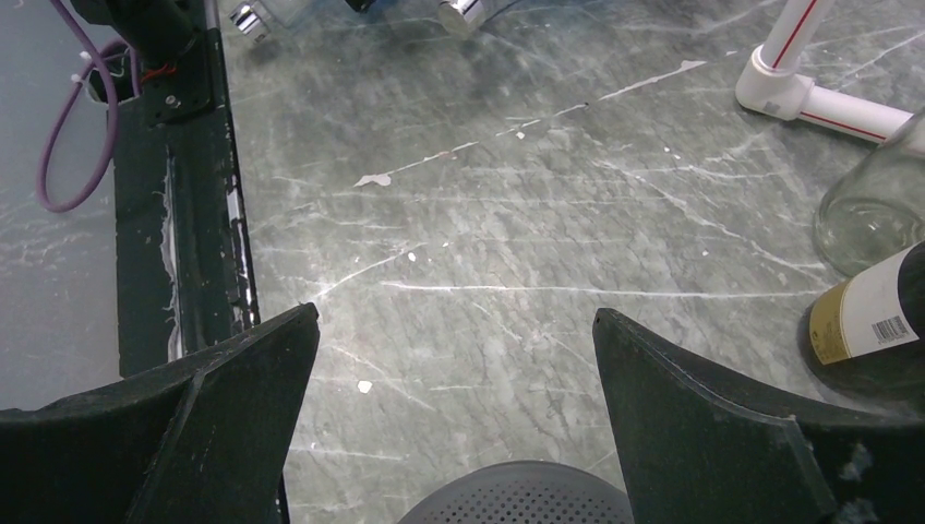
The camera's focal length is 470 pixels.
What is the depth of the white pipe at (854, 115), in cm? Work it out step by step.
True size ≈ 2.5 cm
Edge pixels: (849, 133), (859, 99)
Apparent size = sqrt((859 - 849)^2 + (133 - 99)^2) = 35 px
Distance from the camera = focal length * true size / apparent size = 470 * 2.5 / 35 = 33.6 cm
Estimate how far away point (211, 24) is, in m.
0.52
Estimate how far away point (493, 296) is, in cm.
36.4
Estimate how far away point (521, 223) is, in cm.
38.3
